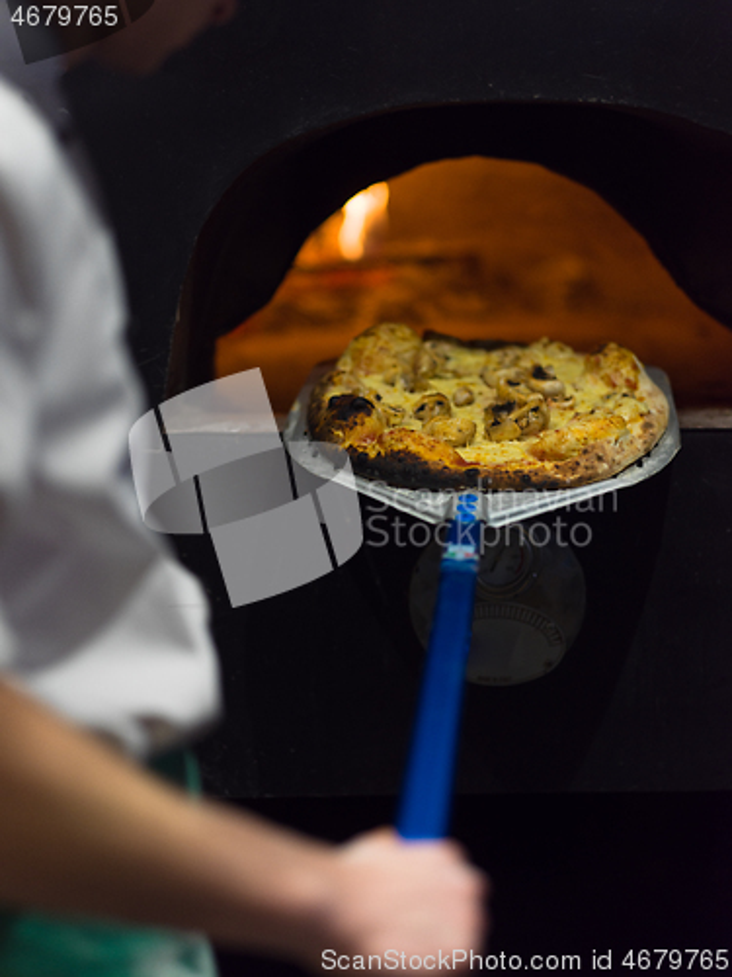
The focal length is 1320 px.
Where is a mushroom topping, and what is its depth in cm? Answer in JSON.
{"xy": [516, 419], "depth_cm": 105.3}
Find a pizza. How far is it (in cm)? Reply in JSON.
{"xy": [485, 413], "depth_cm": 108.5}
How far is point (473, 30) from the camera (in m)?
1.026
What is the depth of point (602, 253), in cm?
148.1
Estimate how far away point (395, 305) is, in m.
1.518
